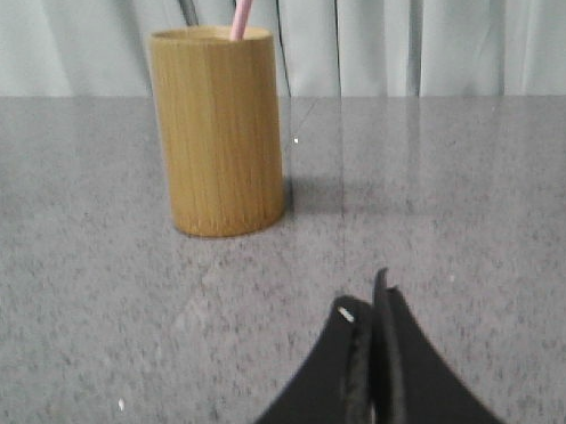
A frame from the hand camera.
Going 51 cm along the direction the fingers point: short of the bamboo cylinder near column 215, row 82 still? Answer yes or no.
no
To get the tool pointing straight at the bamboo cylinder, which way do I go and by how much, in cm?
left 9.3 cm / up 0.7 cm
